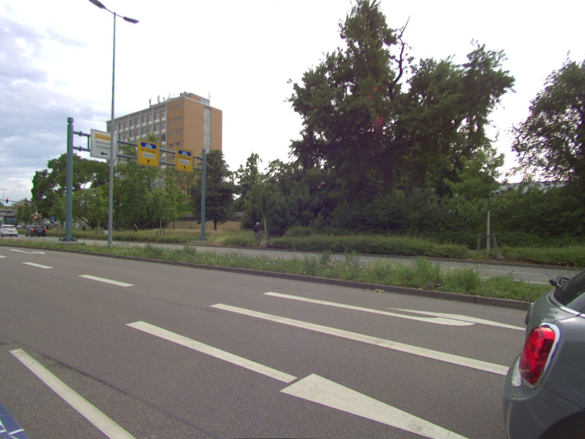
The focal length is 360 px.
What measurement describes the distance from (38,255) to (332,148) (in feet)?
72.4

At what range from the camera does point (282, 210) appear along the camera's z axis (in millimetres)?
37055

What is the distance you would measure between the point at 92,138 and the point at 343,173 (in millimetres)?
17522

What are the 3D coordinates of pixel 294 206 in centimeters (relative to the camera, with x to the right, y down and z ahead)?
(16, -123, 3673)

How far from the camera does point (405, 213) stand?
2560cm

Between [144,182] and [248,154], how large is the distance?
2151 centimetres

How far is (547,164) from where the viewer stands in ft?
68.9

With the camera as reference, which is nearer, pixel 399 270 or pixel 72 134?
pixel 399 270

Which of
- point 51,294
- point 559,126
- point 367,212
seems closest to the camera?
point 51,294

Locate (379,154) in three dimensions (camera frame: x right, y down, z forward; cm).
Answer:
(691, -504, 2949)

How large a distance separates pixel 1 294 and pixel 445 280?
9.42 m

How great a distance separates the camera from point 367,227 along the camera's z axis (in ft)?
90.5

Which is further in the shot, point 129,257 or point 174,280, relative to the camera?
point 129,257

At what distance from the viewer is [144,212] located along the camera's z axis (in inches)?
2127

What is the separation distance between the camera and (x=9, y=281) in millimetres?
9410

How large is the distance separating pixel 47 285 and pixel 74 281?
61cm

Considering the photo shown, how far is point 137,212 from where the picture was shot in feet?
179

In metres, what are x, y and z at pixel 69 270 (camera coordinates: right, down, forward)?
(-7.25, 1.62, 11.54)

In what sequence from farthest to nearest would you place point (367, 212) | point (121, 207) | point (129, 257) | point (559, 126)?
point (121, 207)
point (367, 212)
point (559, 126)
point (129, 257)

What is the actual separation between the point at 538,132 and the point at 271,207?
1655 cm

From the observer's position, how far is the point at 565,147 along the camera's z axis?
19959 millimetres

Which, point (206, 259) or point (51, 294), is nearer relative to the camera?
point (51, 294)

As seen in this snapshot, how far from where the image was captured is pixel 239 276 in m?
10.1
